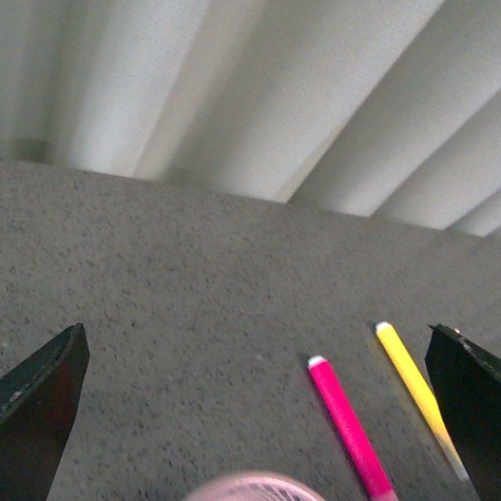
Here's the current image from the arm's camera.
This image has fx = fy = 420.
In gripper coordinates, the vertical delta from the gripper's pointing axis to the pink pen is 19.2 cm down.
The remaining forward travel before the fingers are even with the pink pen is 10.0 cm.
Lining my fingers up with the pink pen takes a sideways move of 9.3 cm to the right.
